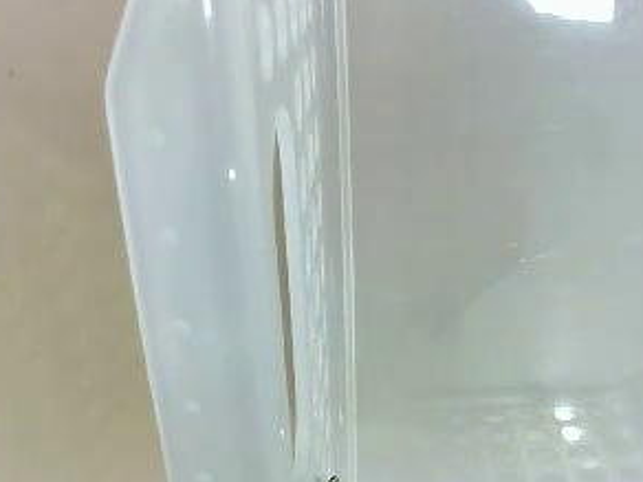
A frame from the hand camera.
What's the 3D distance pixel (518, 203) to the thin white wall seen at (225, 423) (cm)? roughly 11.3 centimeters
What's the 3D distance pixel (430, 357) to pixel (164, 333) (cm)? roughly 12.5 centimeters
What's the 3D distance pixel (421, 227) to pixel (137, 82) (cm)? roughly 11.8 centimeters
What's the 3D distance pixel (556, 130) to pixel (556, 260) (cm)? roughly 3.2 centimeters
